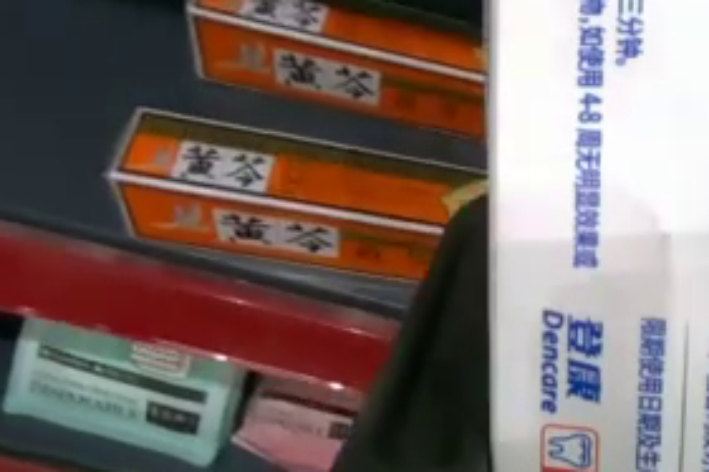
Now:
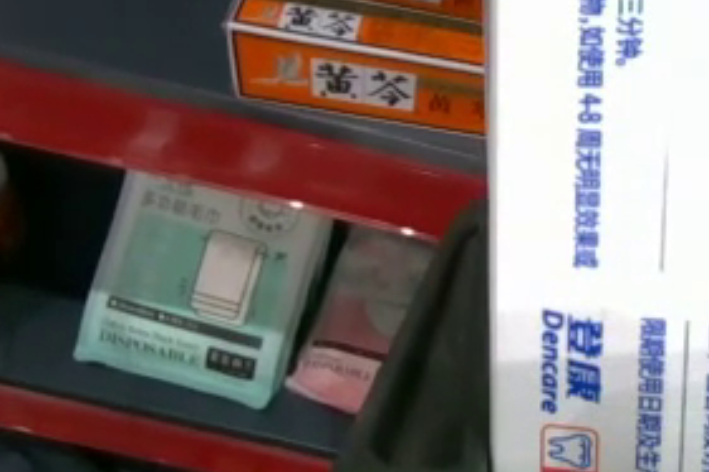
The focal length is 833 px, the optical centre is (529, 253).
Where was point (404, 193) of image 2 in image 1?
[331, 349]
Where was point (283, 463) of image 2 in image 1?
out of view
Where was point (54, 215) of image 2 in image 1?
out of view
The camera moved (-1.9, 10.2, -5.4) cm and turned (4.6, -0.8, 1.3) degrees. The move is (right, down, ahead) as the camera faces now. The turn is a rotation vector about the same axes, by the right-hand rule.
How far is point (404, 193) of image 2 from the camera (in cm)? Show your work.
Same point in image 1: (331, 349)
Lens distortion: small
With the camera's turn undone = (331, 349) rotated by (-4.6, 0.8, -1.3) degrees = (344, 422)
Shift in y = 422 - 193 = 229 px
Pixels from centre = 422 - 253 = 169 px
Depth = (focal length × move down - pixels from centre × move ahead) / shift = (833 × 10.2 - 169 × (-5.4)) / 229 = (8496.6 - (-912.6)) / 229 = 9409.2 / 229 = 41.1 cm
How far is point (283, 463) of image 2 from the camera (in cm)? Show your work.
Same point in image 1: out of view, so can't triangulate
Depth ≈ 74.6 cm
